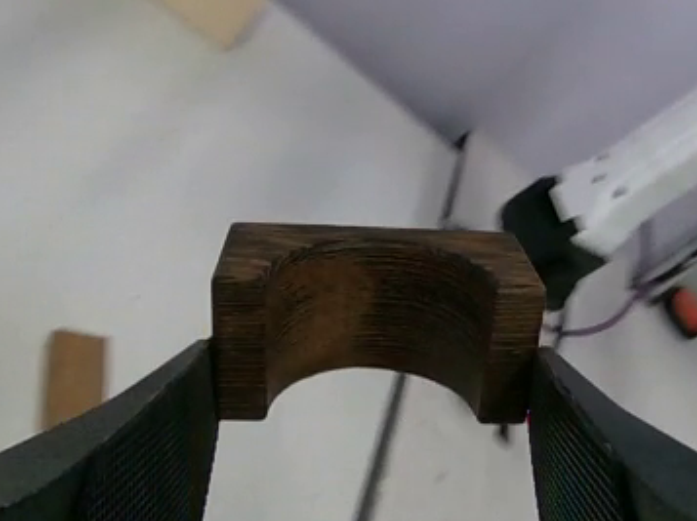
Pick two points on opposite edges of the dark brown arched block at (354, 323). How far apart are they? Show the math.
Real size: about 5.9 cm
Edge pixels: (213, 321), (539, 326)
Size in pixels = sqrt((539 - 213)^2 + (326 - 321)^2) = 326 px
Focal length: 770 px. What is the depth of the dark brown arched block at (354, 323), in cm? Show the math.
Depth = focal length * real size / size in pixels = 770 * 5.9 / 326 = 13.9 cm
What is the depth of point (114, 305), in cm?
48.3
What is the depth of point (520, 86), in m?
0.861
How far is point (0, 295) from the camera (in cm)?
43.9
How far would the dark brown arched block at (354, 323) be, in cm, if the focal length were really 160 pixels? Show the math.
Depth = focal length * real size / size in pixels = 160 * 5.9 / 326 = 2.9 cm
